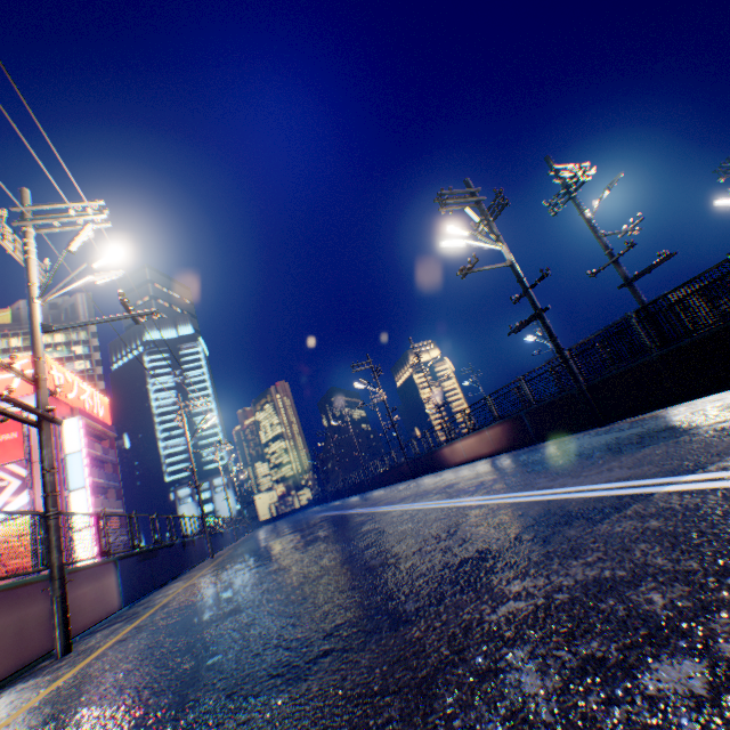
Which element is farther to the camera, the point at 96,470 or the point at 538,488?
the point at 96,470

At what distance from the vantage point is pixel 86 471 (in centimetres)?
3359

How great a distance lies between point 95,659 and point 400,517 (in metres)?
5.02

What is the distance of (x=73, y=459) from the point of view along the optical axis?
110 feet

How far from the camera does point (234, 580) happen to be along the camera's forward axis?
7.30m

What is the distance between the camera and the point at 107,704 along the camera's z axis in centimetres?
279

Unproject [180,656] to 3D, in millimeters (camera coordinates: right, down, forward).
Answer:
(-1688, 2670, 3344)

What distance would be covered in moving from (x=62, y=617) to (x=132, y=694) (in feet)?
15.7

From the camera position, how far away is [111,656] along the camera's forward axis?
4.46m

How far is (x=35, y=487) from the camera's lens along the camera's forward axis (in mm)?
30766

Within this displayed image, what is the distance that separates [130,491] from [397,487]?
78.9m

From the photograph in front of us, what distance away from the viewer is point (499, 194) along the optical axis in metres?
12.6

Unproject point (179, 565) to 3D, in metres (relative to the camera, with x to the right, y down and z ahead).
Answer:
(-7.94, 8.58, 15.64)

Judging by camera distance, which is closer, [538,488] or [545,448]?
[538,488]

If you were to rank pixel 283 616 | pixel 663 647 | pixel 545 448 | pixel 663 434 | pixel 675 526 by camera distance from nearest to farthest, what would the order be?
pixel 663 647
pixel 675 526
pixel 283 616
pixel 663 434
pixel 545 448

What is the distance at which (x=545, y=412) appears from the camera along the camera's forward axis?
44.2ft

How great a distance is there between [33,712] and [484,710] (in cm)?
443

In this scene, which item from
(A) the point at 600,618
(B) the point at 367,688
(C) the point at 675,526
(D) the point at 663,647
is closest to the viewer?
(D) the point at 663,647

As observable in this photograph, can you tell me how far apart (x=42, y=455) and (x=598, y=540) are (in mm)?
8705

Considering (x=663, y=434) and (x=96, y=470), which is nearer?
(x=663, y=434)

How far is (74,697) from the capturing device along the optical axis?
3.30 meters

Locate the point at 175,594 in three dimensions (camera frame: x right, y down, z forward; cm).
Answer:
(-449, 543, 862)

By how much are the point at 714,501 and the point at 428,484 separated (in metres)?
12.6
